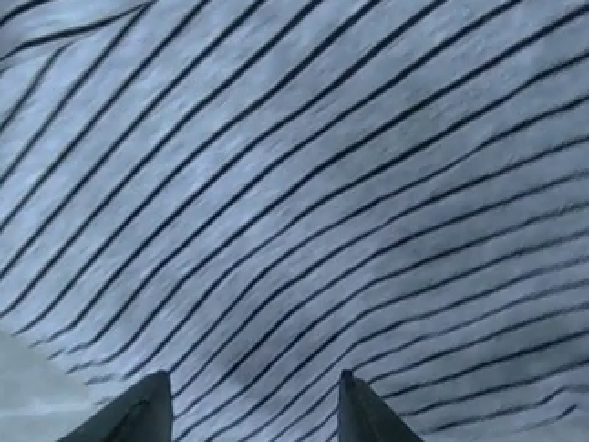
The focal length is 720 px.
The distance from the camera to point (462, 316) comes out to 0.165 meters.
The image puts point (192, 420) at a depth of 0.195 meters.
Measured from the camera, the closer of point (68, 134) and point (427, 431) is point (68, 134).
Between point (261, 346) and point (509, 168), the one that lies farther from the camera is point (261, 346).
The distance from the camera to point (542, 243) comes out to 0.151 meters.
